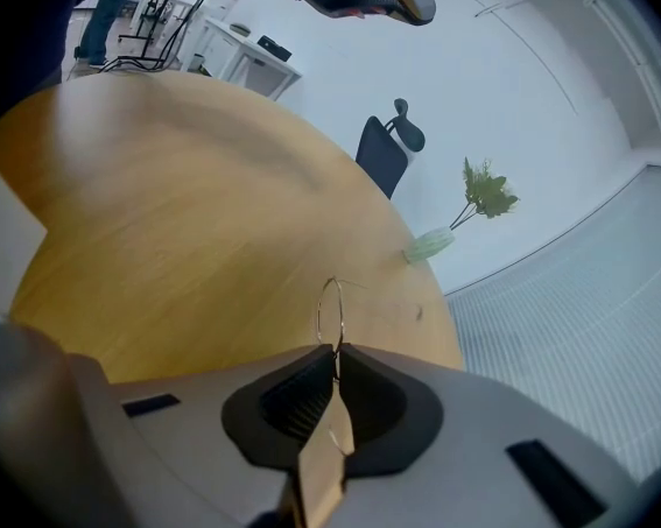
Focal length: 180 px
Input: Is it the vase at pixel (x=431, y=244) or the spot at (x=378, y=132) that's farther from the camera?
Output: the spot at (x=378, y=132)
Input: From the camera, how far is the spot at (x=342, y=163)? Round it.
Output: about 43 cm
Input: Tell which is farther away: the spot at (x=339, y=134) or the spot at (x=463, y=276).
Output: the spot at (x=339, y=134)
